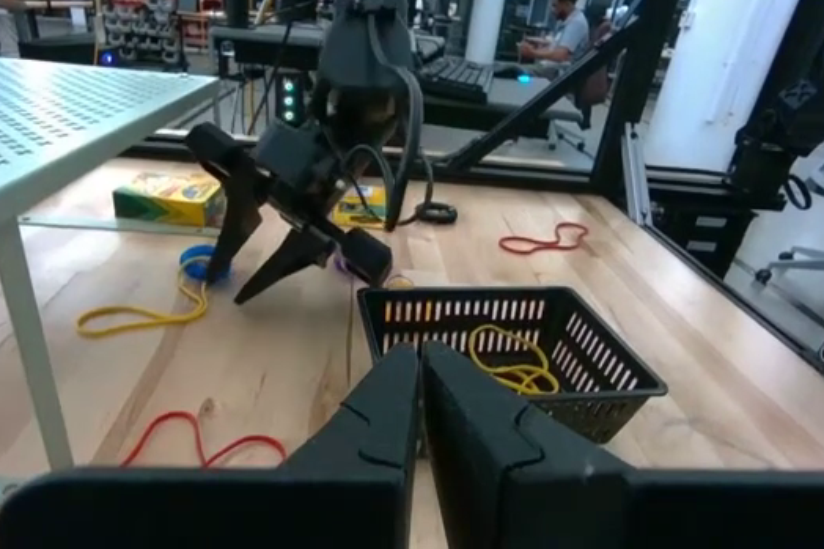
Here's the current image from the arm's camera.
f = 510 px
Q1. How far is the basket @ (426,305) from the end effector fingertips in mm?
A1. 241 mm away.

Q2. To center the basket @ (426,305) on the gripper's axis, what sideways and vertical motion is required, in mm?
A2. It's 25 mm right and 86 mm down in the gripper's frame.

